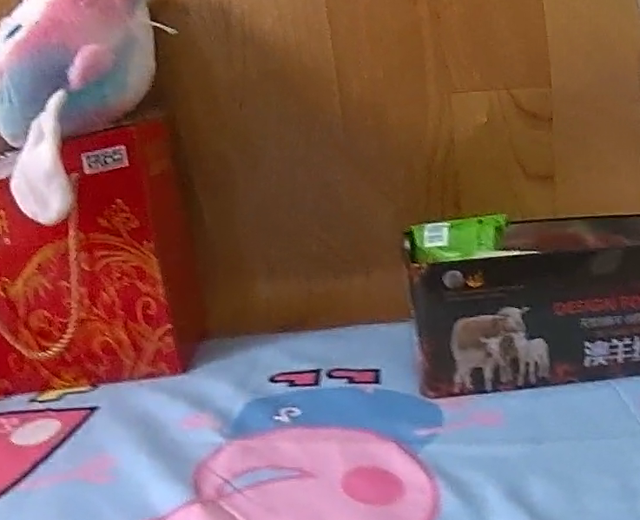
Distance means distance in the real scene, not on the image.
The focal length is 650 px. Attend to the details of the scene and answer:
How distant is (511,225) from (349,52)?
0.191 m

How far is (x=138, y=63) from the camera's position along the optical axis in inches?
17.82

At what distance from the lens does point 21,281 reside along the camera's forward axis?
0.456 meters

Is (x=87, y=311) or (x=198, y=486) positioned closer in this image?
(x=198, y=486)

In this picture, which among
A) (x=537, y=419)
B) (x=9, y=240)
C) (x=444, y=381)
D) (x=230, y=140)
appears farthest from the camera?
(x=230, y=140)

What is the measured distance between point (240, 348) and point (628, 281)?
11.65 inches

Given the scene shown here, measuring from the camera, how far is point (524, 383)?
36.6 centimetres

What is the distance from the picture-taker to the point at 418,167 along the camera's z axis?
535mm

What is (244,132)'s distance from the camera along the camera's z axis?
1.768 feet

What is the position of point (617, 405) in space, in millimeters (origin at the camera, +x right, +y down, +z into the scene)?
(166, 76, 327)

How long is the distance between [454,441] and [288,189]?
29.2cm

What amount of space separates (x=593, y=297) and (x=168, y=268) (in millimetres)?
299

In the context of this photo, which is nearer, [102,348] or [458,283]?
[458,283]

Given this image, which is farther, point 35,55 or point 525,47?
point 525,47

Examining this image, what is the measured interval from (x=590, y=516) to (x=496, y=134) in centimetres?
35.1

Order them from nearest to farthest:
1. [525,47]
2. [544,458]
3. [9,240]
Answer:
[544,458]
[9,240]
[525,47]

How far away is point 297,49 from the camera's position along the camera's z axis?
20.30 inches

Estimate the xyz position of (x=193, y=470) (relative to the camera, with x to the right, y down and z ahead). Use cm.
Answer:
(-6.8, 11.1, 32.7)

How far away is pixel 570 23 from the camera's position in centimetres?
47.9

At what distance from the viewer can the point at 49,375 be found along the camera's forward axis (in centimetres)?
47.6

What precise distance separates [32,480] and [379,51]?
0.404m

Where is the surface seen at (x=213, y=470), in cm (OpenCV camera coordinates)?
(-5.7, 11.0, 32.4)

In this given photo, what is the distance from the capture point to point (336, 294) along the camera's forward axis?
56.3cm
